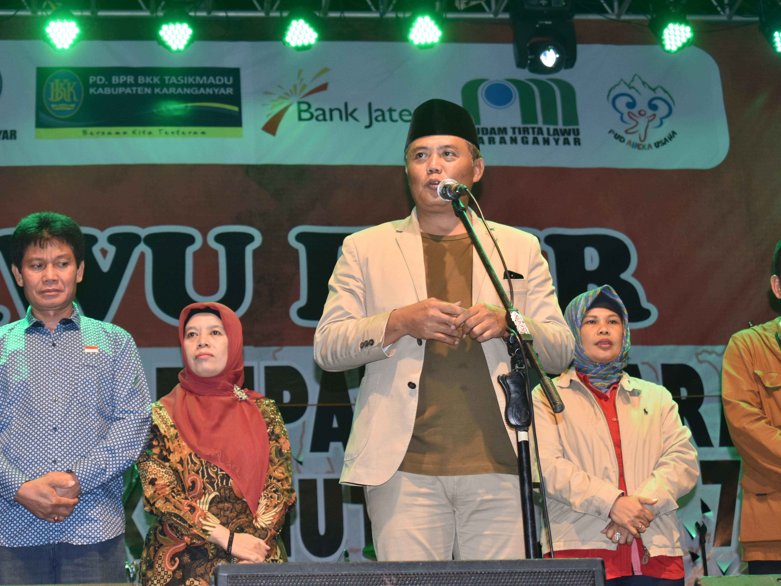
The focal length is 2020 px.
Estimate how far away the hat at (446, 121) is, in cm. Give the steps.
Edge pixels: (405, 143), (479, 143)
True size ≈ 17.2 cm
Size in the image = 479 - 405 = 74 px
Distance = focal length * true size / size in the image = 2020 * 17.2 / 74 = 469.5 cm
